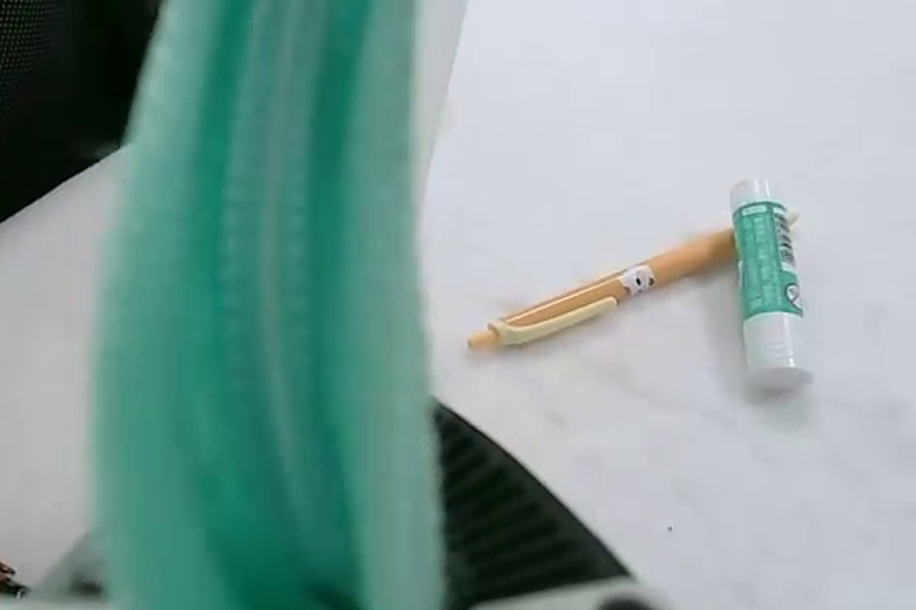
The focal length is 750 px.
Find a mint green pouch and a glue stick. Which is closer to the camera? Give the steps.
Mint green pouch: pixel (268, 491), depth ≈ 11.8 cm
Glue stick: pixel (770, 291), depth ≈ 27.0 cm
Compare the depths: 11.8 < 27.0
Closer to the camera: mint green pouch
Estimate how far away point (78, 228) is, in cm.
41.6
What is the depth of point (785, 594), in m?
0.229
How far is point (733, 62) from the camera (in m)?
0.369
